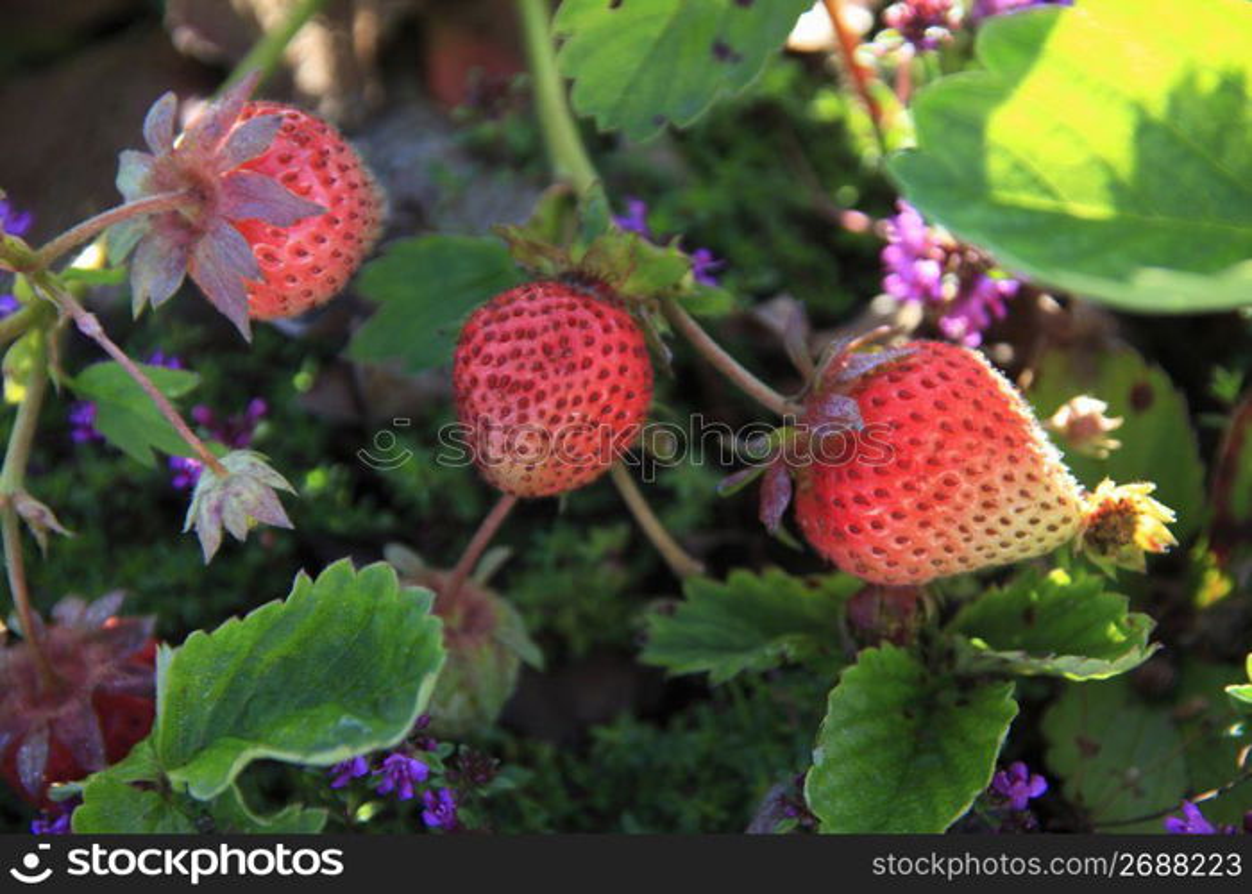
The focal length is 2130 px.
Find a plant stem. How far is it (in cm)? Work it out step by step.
Location: (127, 365)
Endpoints: (40, 274), (226, 474)
Span in pixels = √((226 − 40)² + (474 − 274)²) = 273 px
Actual span ≈ 2.8 cm
Distance from the camera = focal length × actual span ÷ span in pixels = 2130 × 2.8 ÷ 273 = 21.8 cm
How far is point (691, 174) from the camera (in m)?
0.314
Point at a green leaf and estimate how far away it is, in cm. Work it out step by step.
Location: (299, 678)
Endpoints: (156, 742), (435, 621)
Span in pixels = √((435 − 156)² + (742 − 621)²) = 304 px
Actual span ≈ 3.1 cm
Distance from the camera = focal length × actual span ÷ span in pixels = 2130 × 3.1 ÷ 304 = 21.7 cm
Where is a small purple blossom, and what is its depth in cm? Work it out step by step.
Location: (943, 278)
Endpoints: (886, 227), (995, 320)
Span in pixels = √((995 − 886)² + (320 − 227)²) = 143 px
Actual span ≈ 1.8 cm
Distance from the camera = focal length × actual span ÷ span in pixels = 2130 × 1.8 ÷ 143 = 26.8 cm
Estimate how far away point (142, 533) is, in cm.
28.1
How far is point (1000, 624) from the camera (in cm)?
24.2
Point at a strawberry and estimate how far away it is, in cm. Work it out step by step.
Location: (930, 471)
Endpoints: (805, 424), (1081, 503)
Span in pixels = √((1081 − 805)² + (503 − 424)²) = 287 px
Actual span ≈ 3.1 cm
Distance from the camera = focal length × actual span ÷ span in pixels = 2130 × 3.1 ÷ 287 = 23.0 cm
